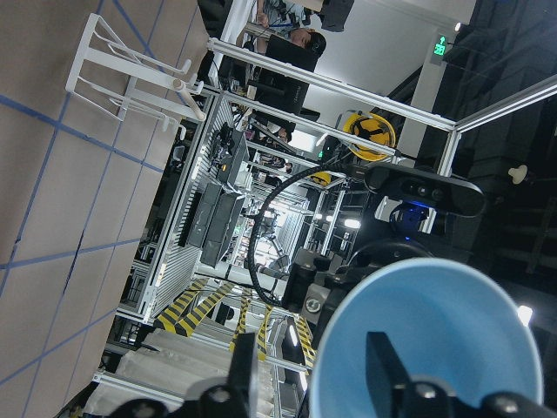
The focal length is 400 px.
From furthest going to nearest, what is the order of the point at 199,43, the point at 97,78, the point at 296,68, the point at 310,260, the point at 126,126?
the point at 296,68 > the point at 199,43 > the point at 126,126 > the point at 97,78 > the point at 310,260

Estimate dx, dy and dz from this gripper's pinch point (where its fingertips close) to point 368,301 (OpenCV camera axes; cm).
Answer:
(2.5, -1.9, 1.0)

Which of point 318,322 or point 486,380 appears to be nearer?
point 486,380

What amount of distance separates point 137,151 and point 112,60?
17.20 inches

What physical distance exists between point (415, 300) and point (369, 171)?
155 millimetres

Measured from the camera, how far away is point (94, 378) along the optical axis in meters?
1.345

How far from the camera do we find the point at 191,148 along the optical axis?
6.134 feet

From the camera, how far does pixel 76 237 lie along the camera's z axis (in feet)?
2.828

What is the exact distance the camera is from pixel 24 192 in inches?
24.61

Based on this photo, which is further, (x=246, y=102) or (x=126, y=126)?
(x=246, y=102)

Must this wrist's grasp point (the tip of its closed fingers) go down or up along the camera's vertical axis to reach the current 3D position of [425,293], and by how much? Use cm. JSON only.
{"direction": "up", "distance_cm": 2.2}

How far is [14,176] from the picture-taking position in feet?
1.919

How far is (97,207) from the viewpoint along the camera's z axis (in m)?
0.920

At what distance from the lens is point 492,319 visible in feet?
0.539

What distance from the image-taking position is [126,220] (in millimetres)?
1153

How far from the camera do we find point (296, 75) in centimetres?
138.1

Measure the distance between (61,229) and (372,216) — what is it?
0.665 meters

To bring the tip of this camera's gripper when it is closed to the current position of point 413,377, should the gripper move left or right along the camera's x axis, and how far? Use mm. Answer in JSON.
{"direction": "right", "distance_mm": 48}

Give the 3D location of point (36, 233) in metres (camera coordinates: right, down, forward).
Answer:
(-0.423, 0.040, 0.699)

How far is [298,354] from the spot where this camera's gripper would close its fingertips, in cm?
2.6

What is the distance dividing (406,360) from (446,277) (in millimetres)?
46

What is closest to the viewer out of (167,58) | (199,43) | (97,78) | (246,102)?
(97,78)

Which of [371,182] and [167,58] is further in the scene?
[167,58]

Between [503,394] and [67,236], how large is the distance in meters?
0.867

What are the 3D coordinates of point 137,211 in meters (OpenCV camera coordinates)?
(-0.432, 0.002, 1.214)

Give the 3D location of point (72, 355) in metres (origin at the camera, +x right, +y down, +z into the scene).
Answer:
(-0.556, 0.388, 1.075)
